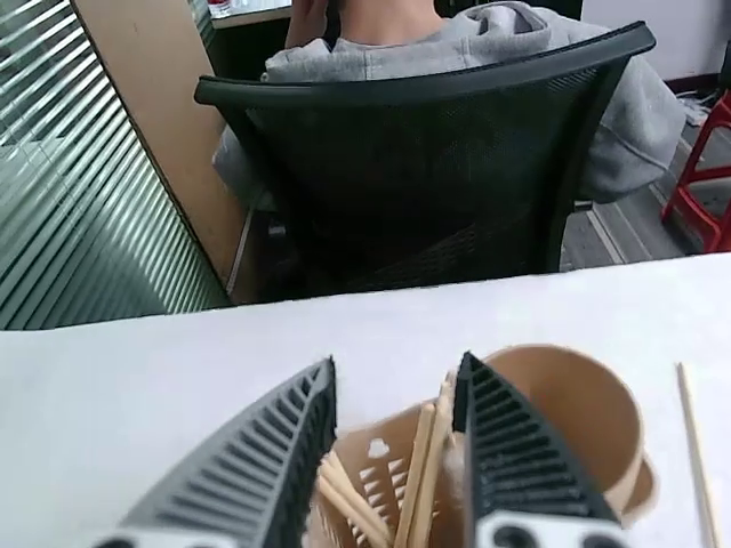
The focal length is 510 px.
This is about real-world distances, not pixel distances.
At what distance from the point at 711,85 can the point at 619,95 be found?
71.99 inches

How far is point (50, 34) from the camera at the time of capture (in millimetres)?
751

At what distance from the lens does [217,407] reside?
1.478 feet

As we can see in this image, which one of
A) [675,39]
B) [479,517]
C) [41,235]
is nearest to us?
[479,517]

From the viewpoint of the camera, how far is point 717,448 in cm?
36.0

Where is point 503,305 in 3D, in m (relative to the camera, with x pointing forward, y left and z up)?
(0.483, -0.129, -0.029)

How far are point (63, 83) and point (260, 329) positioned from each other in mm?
555

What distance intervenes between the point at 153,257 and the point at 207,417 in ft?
1.96

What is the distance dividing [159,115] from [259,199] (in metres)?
0.35

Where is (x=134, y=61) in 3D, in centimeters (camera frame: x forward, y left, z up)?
(88.6, 39.6, 36.6)

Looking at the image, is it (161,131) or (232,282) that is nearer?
(161,131)

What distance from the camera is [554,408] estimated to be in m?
0.24

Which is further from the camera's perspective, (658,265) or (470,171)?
(470,171)

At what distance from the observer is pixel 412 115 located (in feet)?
1.79

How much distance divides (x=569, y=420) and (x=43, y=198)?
0.76m

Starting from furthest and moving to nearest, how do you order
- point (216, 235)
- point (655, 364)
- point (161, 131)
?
1. point (216, 235)
2. point (161, 131)
3. point (655, 364)

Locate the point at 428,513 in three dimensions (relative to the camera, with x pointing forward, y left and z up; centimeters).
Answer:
(23.2, -2.8, -10.7)

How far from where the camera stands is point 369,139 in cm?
57.5

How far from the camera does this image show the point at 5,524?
1.312 feet

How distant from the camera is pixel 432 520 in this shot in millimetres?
245

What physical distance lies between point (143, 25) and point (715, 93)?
2.10 m

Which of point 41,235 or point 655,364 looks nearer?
point 655,364

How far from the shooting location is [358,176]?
2.047 feet
